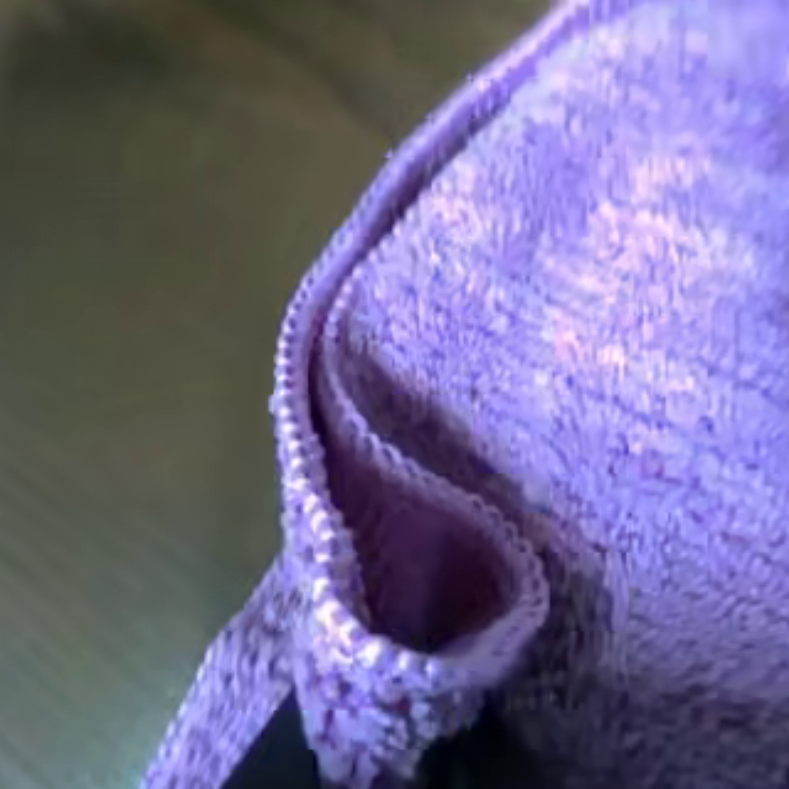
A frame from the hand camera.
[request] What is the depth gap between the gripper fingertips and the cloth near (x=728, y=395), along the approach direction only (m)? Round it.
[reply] 0.04 m.
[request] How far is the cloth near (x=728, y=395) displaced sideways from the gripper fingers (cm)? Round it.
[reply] Right by 5 cm.
